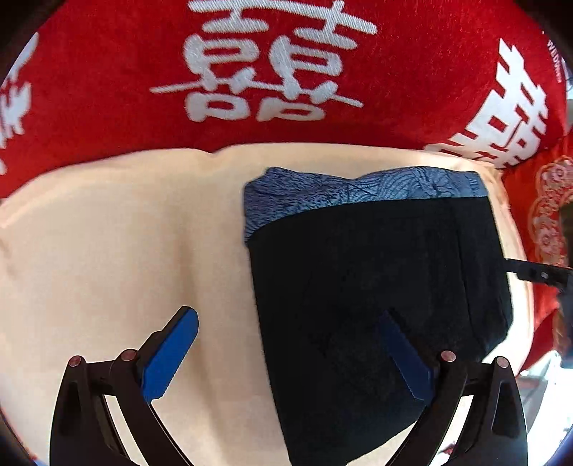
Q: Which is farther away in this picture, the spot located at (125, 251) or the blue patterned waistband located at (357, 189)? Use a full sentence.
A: Seen from the camera, of the spot located at (125, 251) and the blue patterned waistband located at (357, 189) the further one is the spot located at (125, 251).
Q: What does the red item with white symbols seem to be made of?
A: It seems to be made of woven fabric.
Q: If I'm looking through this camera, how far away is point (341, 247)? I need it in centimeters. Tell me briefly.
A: The camera is separated from point (341, 247) by 12.3 cm.
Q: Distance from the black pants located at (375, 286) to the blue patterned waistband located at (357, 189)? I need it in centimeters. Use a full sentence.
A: Measured point to point, the blue patterned waistband located at (357, 189) and the black pants located at (375, 286) are 6.0 cm apart.
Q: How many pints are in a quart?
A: Two pints
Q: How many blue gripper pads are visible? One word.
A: Two
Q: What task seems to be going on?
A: Folding clothes
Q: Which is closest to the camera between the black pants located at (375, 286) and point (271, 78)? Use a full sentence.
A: Of the black pants located at (375, 286) and point (271, 78), nearest the camera position is the black pants located at (375, 286).
